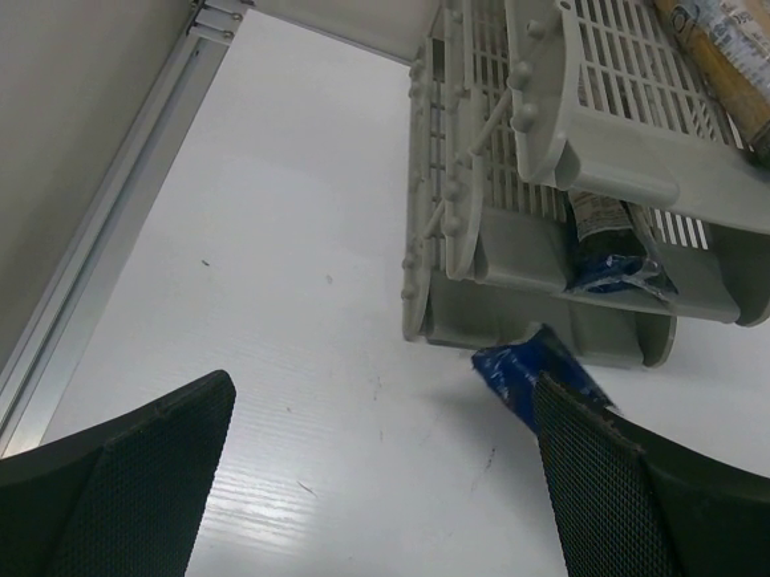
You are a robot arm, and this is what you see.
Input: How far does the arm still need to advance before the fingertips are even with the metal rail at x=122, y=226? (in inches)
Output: 9.9 inches
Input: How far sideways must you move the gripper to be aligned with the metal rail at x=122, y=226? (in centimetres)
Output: Left by 22.7 centimetres
